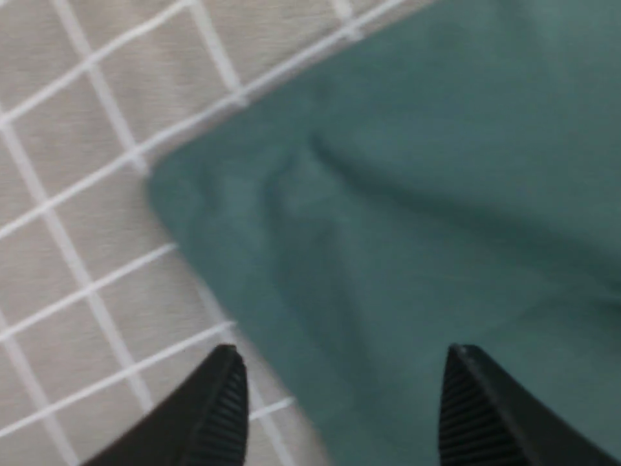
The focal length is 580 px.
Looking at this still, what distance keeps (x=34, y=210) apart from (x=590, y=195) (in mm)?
214

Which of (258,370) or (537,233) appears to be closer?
(537,233)

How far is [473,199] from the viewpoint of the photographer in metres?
0.197

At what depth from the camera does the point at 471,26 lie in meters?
0.188

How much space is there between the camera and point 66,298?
0.824 feet

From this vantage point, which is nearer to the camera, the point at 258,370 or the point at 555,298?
the point at 555,298

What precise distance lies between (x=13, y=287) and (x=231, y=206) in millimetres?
107

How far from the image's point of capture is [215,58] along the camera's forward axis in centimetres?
21.8

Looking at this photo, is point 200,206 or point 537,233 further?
point 200,206

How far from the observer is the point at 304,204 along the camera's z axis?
213 mm

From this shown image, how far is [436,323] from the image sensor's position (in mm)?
212

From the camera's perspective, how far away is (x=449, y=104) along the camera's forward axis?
0.192 meters

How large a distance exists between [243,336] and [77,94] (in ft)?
0.379

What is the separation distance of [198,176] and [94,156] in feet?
0.147

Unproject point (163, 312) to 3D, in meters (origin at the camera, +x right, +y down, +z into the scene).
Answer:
(-0.060, 0.033, 0.241)

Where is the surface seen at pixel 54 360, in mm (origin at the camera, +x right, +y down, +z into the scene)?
(-110, 55, 258)

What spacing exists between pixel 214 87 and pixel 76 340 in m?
0.123

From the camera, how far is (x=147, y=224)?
0.237 meters

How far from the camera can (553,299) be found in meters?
0.201

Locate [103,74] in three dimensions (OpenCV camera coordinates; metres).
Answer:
(-0.080, -0.061, 0.231)
